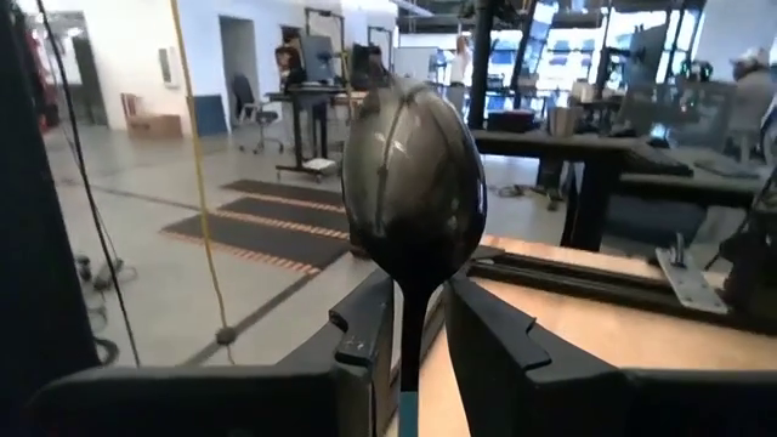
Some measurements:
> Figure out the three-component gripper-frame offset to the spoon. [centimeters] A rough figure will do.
In the end effector's own frame, reaching the spoon takes a move of 1 centimetre to the left, 3 centimetres up and 1 centimetre back.
